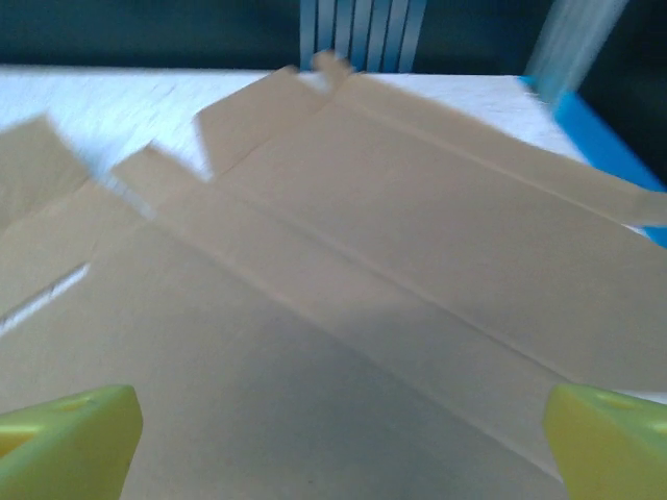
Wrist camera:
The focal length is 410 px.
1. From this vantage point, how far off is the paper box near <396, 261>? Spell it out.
twenty-seven centimetres
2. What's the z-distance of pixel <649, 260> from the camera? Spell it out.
twenty-eight centimetres
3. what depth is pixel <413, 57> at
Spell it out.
forty-five centimetres
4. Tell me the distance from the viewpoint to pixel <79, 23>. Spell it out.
thirty-eight centimetres
